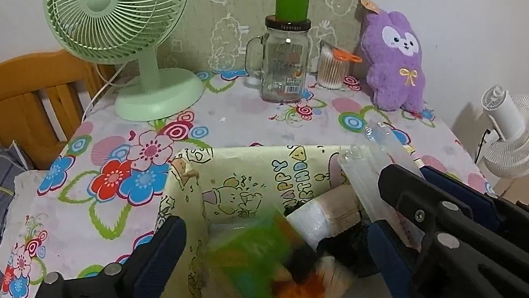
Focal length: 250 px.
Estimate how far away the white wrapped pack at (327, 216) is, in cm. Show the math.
Physical size ≈ 3.2 cm
Endpoints: (315, 197), (338, 234)
Size in pixels = √((338 - 315)² + (234 - 197)²) = 44 px
Depth = focal length · physical size / size in pixels = 250 · 3.2 / 44 = 18.2 cm
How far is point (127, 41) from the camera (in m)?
0.245
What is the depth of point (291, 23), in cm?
32.8
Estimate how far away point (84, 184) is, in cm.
24.7
